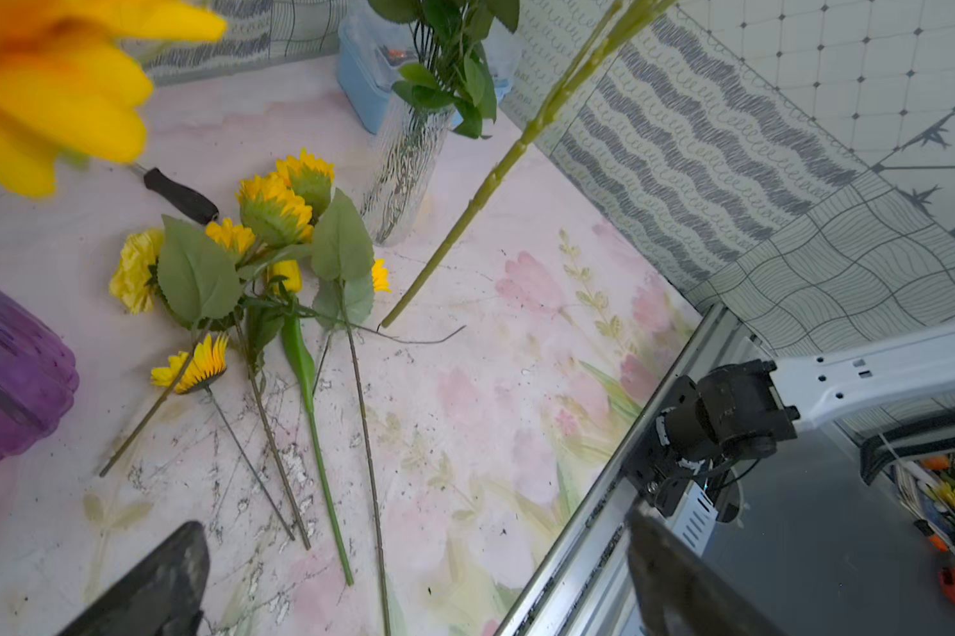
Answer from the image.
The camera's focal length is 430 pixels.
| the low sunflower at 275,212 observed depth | 42.3 cm |
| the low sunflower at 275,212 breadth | 6.4 cm |
